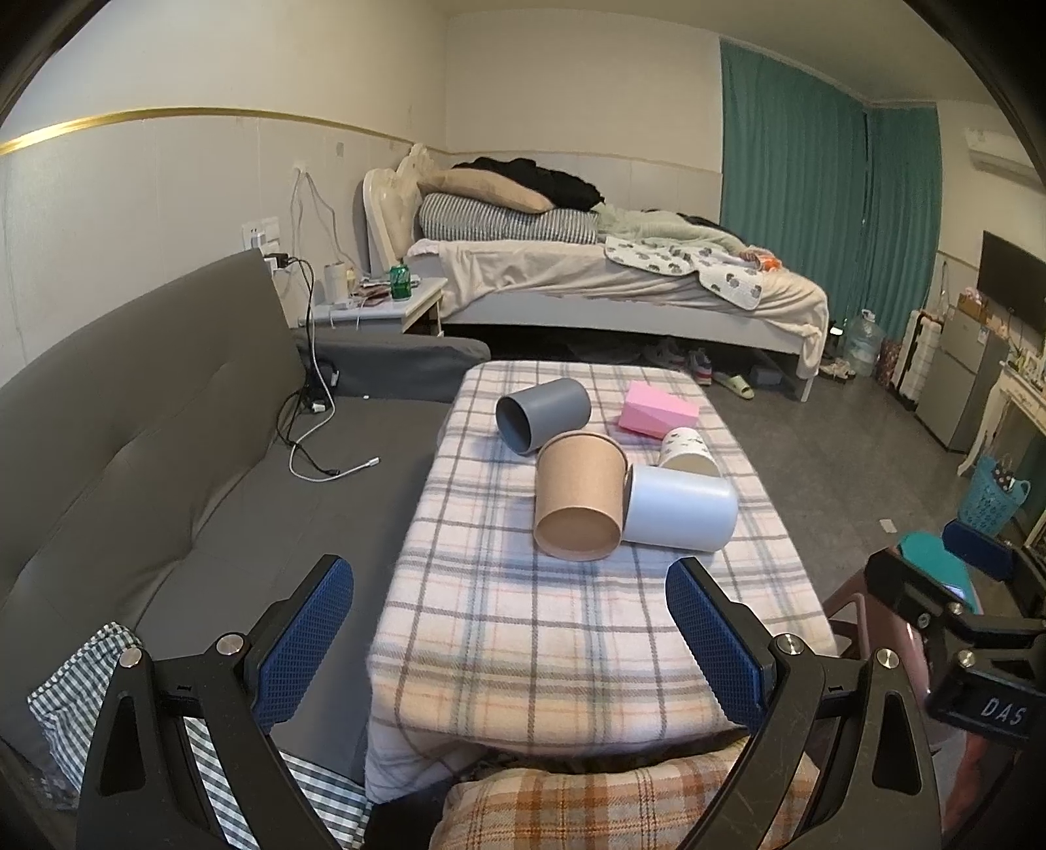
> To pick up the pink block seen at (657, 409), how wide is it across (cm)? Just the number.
6.1
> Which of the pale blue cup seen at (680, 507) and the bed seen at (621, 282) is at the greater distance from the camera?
bed
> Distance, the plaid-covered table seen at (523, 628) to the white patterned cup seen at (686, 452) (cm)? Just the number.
22.5
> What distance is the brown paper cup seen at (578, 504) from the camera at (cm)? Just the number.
30.7
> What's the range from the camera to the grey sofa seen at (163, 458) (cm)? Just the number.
54.2
